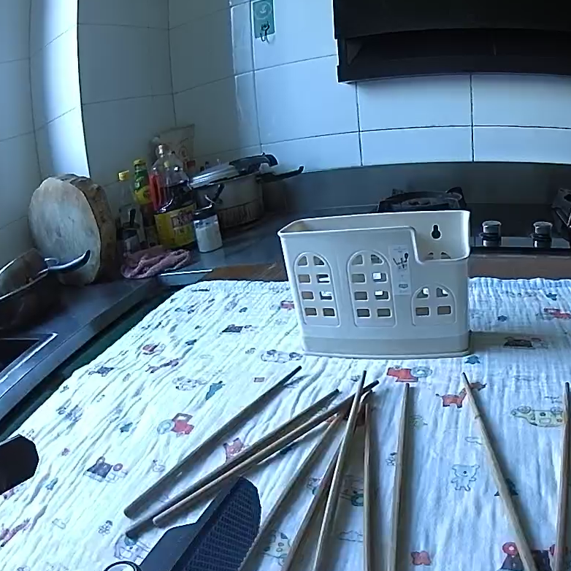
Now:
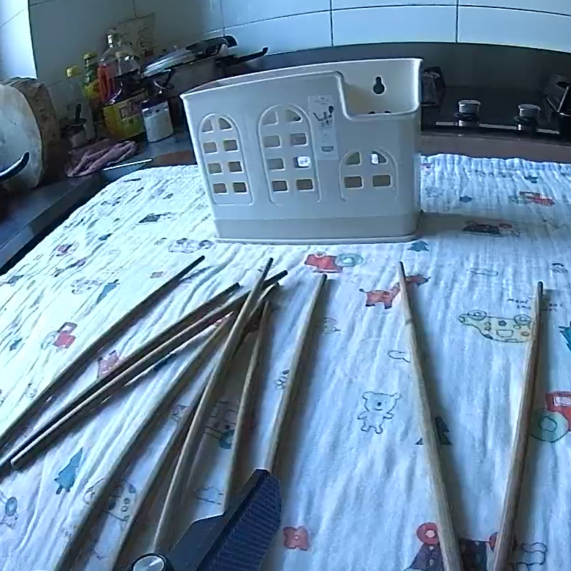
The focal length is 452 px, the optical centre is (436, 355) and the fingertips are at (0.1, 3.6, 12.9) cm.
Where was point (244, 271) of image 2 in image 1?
[339, 380]
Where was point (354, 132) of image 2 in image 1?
[423, 273]
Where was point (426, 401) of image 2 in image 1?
[497, 468]
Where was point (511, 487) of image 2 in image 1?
[560, 517]
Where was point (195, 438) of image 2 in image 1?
[334, 501]
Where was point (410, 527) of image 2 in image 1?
[497, 545]
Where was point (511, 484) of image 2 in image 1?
[560, 515]
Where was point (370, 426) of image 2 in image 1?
[461, 486]
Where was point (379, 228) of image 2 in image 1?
[441, 346]
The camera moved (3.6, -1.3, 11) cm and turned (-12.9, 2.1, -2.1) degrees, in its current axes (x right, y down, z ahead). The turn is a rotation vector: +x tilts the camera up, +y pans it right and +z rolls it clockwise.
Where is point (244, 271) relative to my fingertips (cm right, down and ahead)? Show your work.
Match in image 1: (339, 380)
Lens distortion: too large to triangulate
Depth by eye ≈ 32.0 cm
Right of the camera ≈ -14.7 cm
Down from the camera ≈ -6.4 cm
Offset = (right, down, depth) - fingertips = (-14.7, -6.4, 32.0) - (0.1, 3.6, 12.9) = (-14.8, -10.0, 19.1) cm
Between the fingers? no
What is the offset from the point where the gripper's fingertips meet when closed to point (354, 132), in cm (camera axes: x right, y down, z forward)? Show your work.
Match in image 1: (423, 273)
Lens distortion: too large to triangulate
Depth by eye ≈ 29.5 cm
Right of the camera ≈ -6.0 cm
Down from the camera ≈ -16.1 cm
Offset = (right, down, depth) - fingertips = (-6.0, -16.1, 29.5) - (0.1, 3.6, 12.9) = (-6.1, -19.7, 16.6) cm
Between the fingers? no
